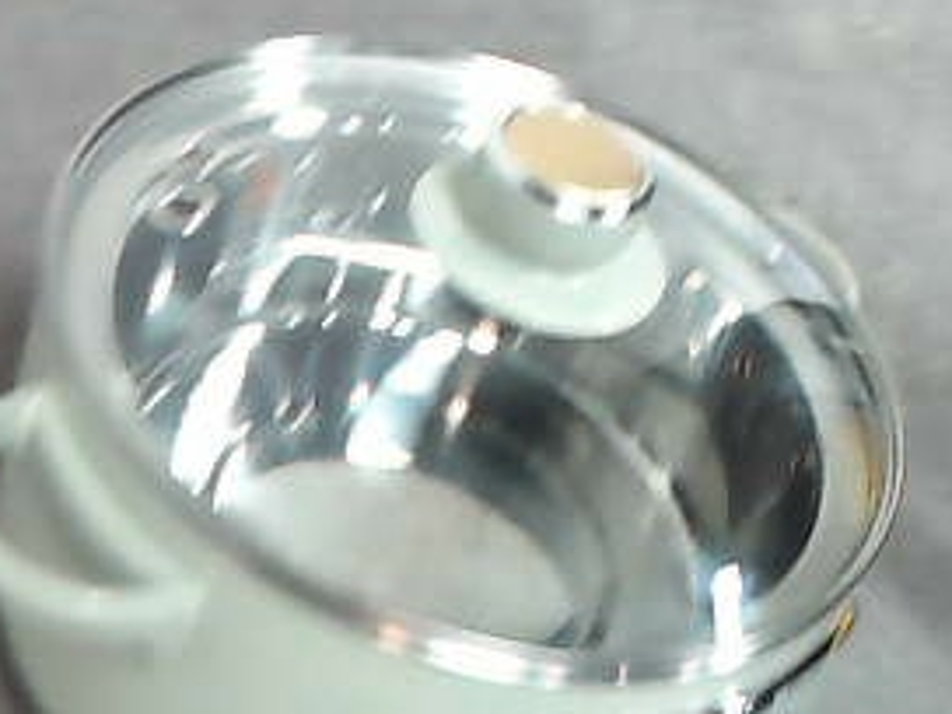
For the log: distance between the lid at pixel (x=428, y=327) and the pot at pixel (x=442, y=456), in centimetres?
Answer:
5.5
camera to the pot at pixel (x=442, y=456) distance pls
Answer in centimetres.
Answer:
55.5
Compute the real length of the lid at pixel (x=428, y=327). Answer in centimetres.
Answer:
23.4
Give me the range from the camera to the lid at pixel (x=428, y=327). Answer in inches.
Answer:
20.4
